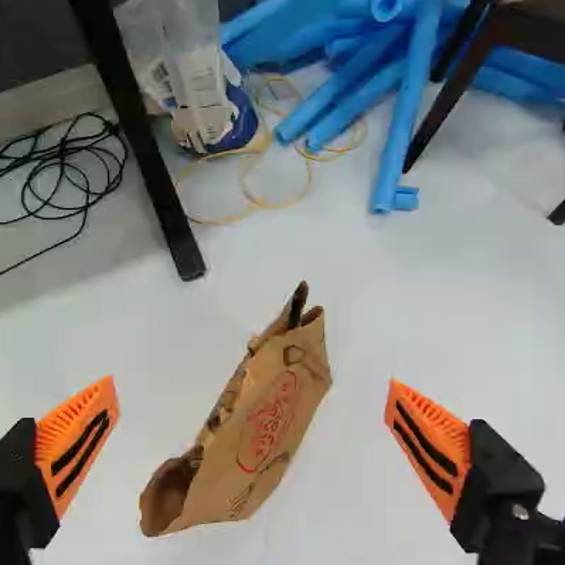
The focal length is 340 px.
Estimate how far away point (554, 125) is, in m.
1.013
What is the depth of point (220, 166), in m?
0.943
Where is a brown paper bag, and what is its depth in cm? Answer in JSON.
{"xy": [258, 421], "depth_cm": 53.2}
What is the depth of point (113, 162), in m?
0.955
